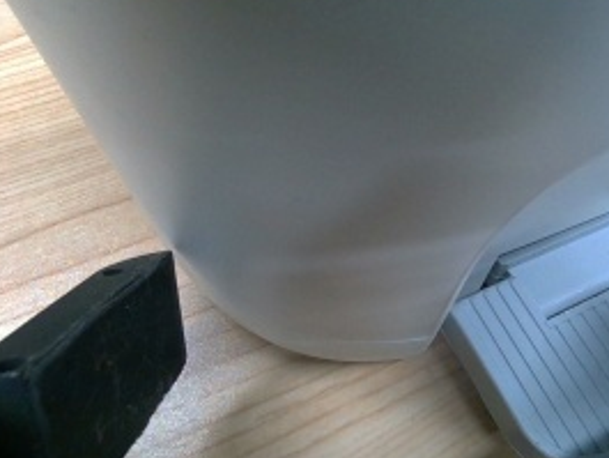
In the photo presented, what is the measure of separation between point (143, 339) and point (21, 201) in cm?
8.7

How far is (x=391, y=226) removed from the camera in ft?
0.208

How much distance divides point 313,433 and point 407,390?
23 mm

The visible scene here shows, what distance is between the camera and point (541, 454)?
0.247ft

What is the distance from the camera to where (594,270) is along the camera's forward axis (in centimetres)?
8.8

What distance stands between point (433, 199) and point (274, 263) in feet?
0.094

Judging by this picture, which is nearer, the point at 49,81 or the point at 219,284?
the point at 219,284

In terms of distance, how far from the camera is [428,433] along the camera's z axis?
0.347ft

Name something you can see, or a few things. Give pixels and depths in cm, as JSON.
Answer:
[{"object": "bin wall", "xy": [366, 139], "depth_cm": 5.1}, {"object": "pedal", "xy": [584, 346], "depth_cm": 8.2}]

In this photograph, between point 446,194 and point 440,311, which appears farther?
point 440,311

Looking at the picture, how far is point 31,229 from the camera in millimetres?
139

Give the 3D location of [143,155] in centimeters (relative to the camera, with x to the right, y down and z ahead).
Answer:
(-2.1, -1.0, 6.9)

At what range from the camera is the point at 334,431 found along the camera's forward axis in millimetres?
107

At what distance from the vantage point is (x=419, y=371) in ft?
0.372

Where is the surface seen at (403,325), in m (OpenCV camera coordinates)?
(0.018, 0.017, 0.089)

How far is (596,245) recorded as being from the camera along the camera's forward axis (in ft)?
0.297

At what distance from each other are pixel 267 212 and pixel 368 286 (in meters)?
0.021

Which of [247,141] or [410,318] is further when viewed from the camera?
[410,318]
